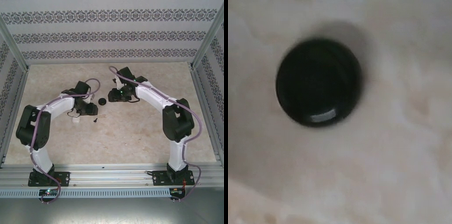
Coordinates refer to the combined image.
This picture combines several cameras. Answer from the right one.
Operator: Calculate the distance from the spot at (364,0) to the black round disc at (318,83). [m] Answer in a sentence.
Robot: The estimated distance from the black round disc at (318,83) to the spot at (364,0) is 0.053m.
Operator: Calculate the distance from the spot at (374,56) to the spot at (318,84). [m] Answer in a sentence.
Robot: The estimated distance from the spot at (318,84) to the spot at (374,56) is 0.035m.
Operator: Calculate the distance from the spot at (372,91) to the spot at (406,98). [m] Answer in a sentence.
Robot: The estimated distance from the spot at (406,98) to the spot at (372,91) is 0.019m.
